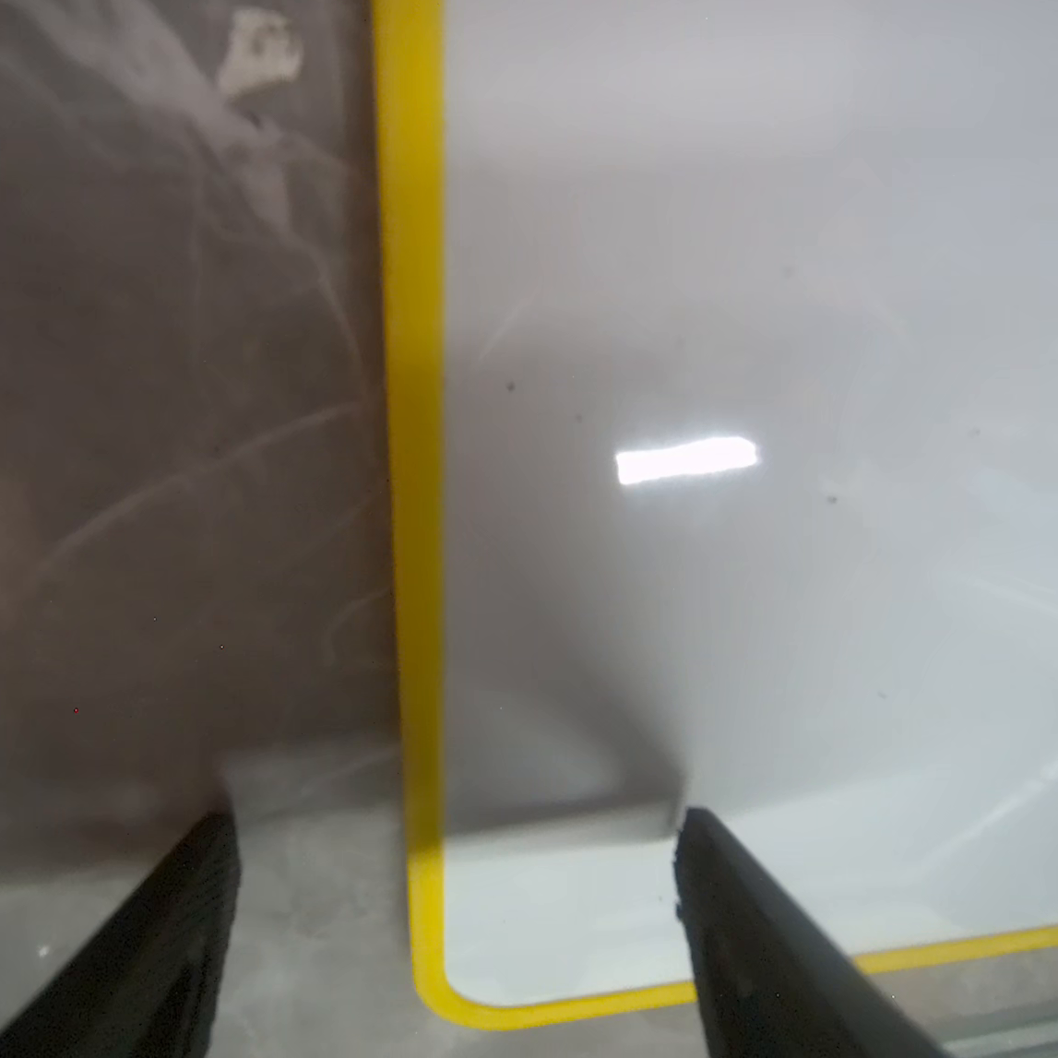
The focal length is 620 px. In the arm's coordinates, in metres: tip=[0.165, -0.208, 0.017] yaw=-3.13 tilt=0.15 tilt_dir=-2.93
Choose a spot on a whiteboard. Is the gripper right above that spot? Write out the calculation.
Whiteboard: at (875, 256)
Going straight down, the gripper lands at: (456, 823)
Offset right in the image ≈ 0.045 m
Offset up in the image ≈ 0.079 m
Image right, in the arm's axes = (cos(yaw), sin(yaw)) = (cos(-3.13), sin(-3.13)) = (-1.000, -0.012)
Image up, in the arm's axes = (-sin(yaw), cos(yaw)) = (0.012, -1.000)
Move = offset right · image right + offset up · image up = 0.045 · (-1.000, -0.012) + 0.079 · (0.012, -1.000) = (-0.044, -0.080) m
Target = tip + move = (0.165, -0.208) + (-0.044, -0.080) = (0.121, -0.288) m
Length of the move = √((-0.044)² + (-0.080)²) = 0.091 m
Lined up (within 0.02 m)? 0.091 ≥ 0.02, so no
